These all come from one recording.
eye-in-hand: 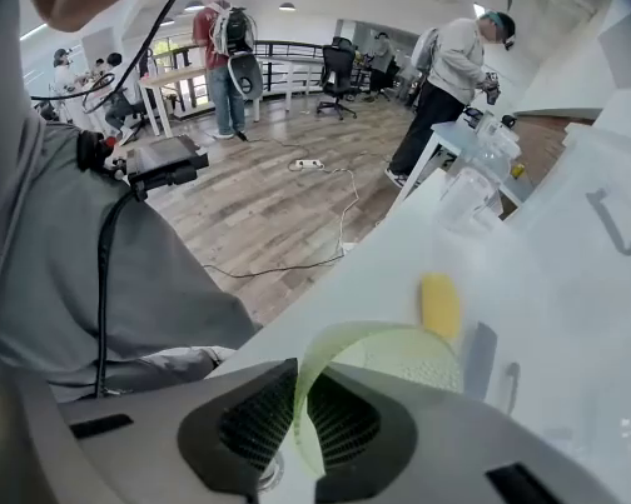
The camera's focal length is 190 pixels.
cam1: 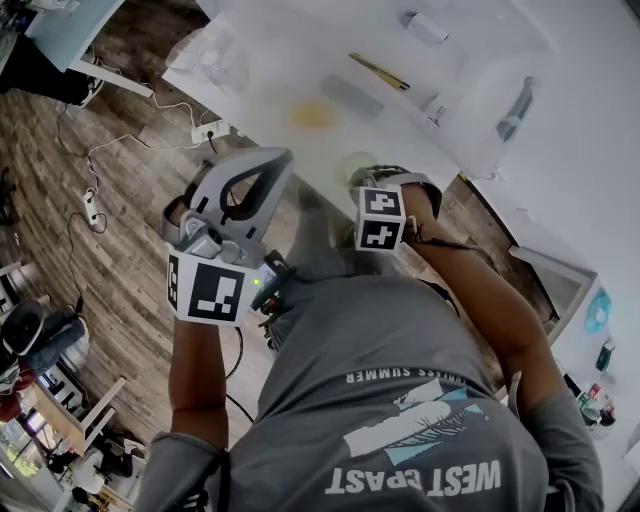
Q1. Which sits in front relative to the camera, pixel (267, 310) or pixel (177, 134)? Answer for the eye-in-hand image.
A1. Pixel (267, 310).

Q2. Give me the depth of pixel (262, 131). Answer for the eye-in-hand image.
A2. 1.97 m.

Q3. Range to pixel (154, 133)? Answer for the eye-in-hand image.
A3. 1.85 m.

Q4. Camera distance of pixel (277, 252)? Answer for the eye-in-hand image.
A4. 1.12 m.

